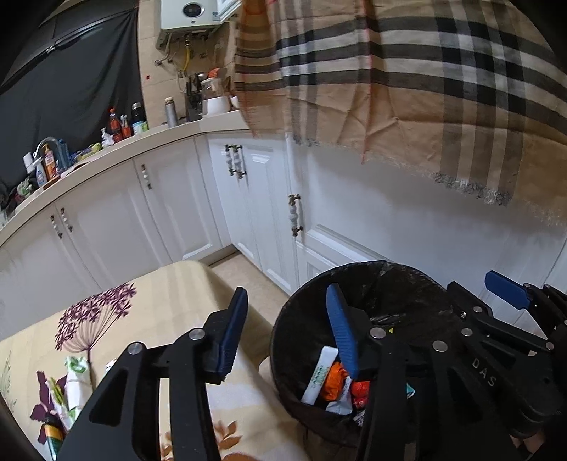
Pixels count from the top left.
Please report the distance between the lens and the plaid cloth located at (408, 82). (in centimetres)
17.4 centimetres.
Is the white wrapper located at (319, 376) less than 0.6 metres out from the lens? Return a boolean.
True
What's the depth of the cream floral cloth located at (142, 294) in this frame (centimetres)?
21.8 centimetres.
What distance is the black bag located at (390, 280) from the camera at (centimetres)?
32.4 centimetres.
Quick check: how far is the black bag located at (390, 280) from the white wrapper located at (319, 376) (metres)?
0.188 metres.
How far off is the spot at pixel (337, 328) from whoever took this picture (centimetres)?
9.5 centimetres.
